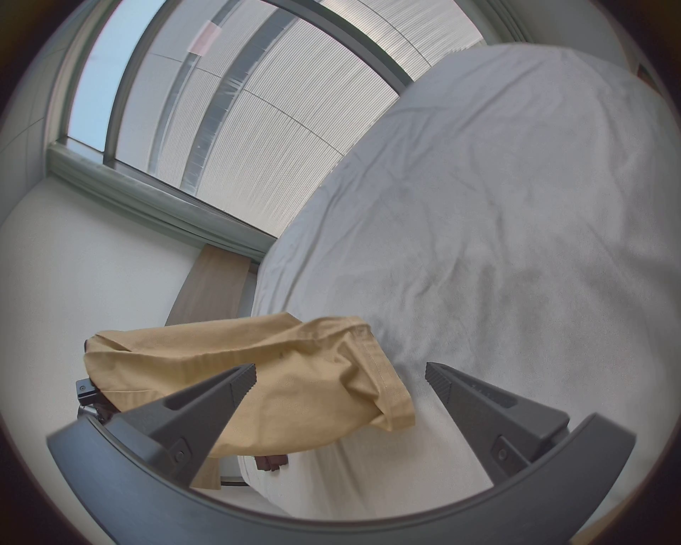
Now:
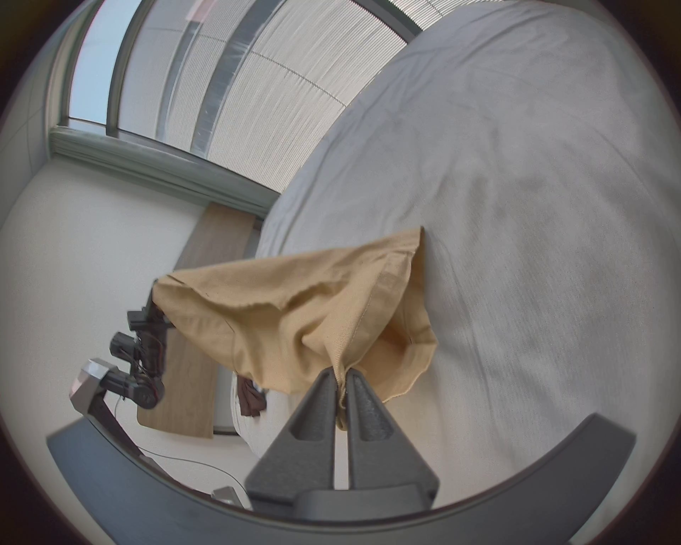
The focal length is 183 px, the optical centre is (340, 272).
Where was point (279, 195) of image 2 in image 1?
[276, 240]
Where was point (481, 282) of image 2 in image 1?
[492, 354]
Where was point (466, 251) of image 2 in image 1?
[479, 328]
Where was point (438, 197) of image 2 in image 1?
[453, 279]
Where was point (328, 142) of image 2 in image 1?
[327, 194]
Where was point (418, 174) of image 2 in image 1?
[432, 252]
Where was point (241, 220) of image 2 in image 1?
[237, 263]
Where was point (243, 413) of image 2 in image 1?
[260, 467]
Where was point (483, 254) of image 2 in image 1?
[492, 332]
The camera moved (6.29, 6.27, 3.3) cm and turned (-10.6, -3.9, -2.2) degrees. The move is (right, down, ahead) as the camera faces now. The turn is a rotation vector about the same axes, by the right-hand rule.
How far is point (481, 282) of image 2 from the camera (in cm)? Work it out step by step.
In image 1: (492, 354)
Lens distortion: too large to triangulate
Depth ≈ 13.6 cm
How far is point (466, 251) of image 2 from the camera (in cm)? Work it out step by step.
In image 1: (479, 328)
Lens distortion: too large to triangulate
Depth ≈ 15.5 cm
